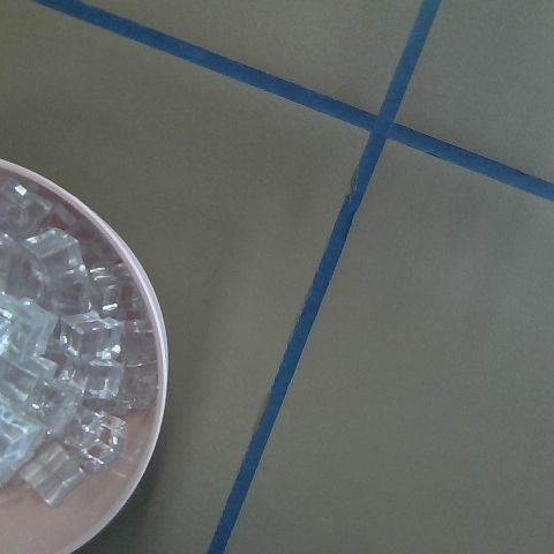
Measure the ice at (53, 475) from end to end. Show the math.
Physical size ≈ 2.7 cm
Edge pixels: (35, 457), (70, 492)
Size in pixels = √((70 - 35)² + (492 - 457)²) = 49 px
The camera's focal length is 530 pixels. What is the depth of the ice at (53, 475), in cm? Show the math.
Distance = focal length · physical size / size in pixels = 530 · 2.7 / 49 = 29.2 cm
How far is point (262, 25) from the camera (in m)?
0.319
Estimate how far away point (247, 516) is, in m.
0.342
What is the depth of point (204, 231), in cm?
32.9
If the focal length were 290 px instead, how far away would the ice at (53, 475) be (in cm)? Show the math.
Distance = focal length · physical size / size in pixels = 290 · 2.7 / 49 = 16.0 cm
